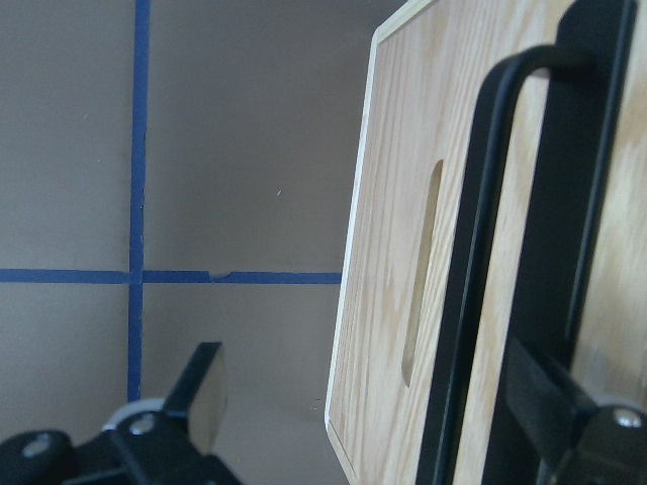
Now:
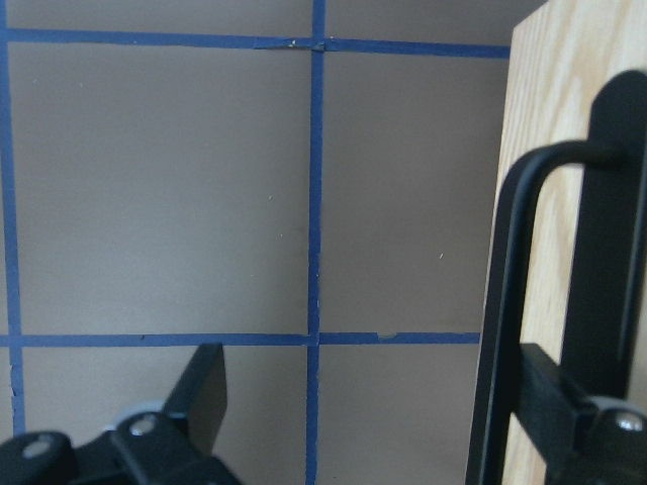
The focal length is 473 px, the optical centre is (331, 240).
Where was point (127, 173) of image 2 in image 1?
out of view
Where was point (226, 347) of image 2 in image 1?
[33, 284]
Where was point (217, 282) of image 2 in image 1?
[21, 210]
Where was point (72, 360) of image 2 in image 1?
out of view
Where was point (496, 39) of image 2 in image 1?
out of view
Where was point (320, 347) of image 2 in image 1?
[144, 285]
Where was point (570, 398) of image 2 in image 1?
on the gripper
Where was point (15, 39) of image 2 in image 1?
out of view
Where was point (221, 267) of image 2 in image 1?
[26, 192]
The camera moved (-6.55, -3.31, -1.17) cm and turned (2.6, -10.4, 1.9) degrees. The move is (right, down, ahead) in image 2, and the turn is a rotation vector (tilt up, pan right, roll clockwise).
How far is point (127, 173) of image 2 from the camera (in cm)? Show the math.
Match in image 1: out of view, so can't triangulate
Estimated depth: about 37.2 cm
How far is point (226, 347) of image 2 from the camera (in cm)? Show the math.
Match in image 1: (33, 284)
Lens distortion: small
With the camera's turn undone = (33, 284) rotated by (-2.6, 10.4, -1.9) degrees = (142, 309)
Shift in x = 142 - 226 = -84 px
Pixels from centre = 142 - 331 = -189 px
Depth = (focal length * move right - pixels from centre * move ahead) / shift = (473 * (-6.55) - (-189) * (-1.17)) / (-84) = (-3098.15 - 221.13) / (-84) = -3319.28 / (-84) = 39.5 cm
